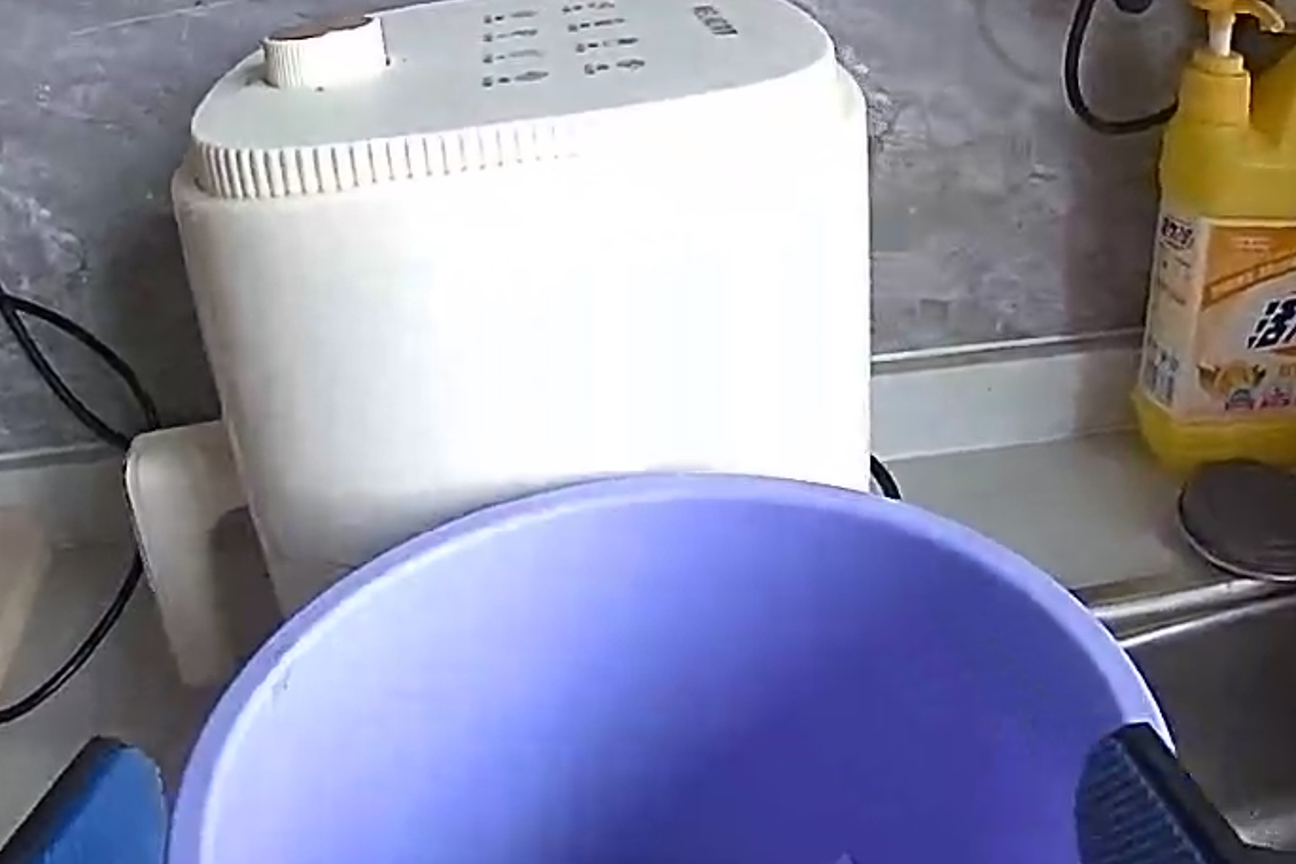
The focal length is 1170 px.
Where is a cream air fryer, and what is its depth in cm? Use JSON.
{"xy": [494, 248], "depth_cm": 27.4}
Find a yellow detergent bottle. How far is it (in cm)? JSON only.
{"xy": [1293, 190], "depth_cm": 44.7}
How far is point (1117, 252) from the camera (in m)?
0.55
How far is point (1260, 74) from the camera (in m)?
0.45
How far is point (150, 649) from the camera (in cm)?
49.5
